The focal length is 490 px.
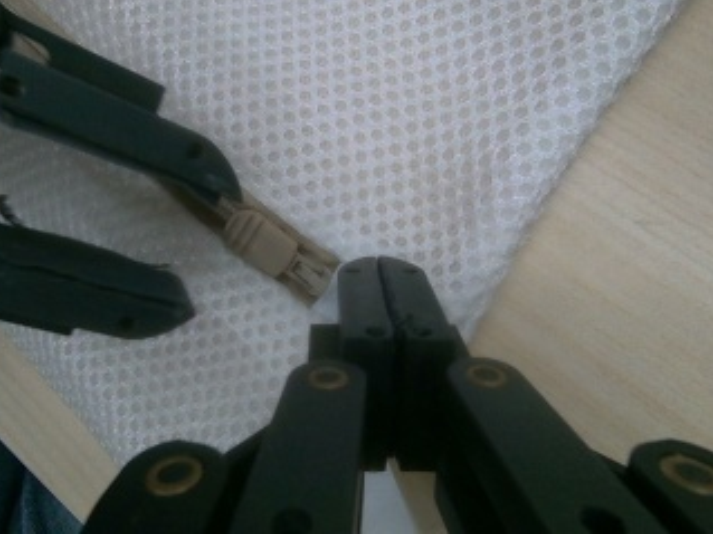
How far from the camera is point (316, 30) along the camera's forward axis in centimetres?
11.3

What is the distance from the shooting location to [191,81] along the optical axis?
11.7 centimetres

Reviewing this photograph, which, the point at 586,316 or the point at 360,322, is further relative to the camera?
the point at 586,316

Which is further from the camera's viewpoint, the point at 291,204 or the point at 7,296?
the point at 291,204

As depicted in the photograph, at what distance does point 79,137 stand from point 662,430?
0.127 metres

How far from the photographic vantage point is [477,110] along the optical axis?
0.106m

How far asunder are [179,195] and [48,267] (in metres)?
0.039

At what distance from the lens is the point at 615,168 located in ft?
0.343

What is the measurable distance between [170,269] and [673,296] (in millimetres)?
111

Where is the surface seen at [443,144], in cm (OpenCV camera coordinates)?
(1.9, -2.7, 10.7)

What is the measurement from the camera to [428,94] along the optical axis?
4.24 inches

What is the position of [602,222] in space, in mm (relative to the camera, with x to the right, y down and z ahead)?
(52, -9, 105)

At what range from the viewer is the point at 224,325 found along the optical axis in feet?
0.370

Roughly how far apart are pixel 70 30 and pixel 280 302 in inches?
3.72

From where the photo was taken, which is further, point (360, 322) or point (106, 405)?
point (106, 405)

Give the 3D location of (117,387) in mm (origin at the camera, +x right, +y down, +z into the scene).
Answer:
(-59, 30, 116)

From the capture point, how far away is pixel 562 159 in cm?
10.1

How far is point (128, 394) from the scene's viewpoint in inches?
4.55

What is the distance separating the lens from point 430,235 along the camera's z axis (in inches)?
4.18

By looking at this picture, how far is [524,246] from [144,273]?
0.259ft

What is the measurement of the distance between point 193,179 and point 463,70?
6.2cm
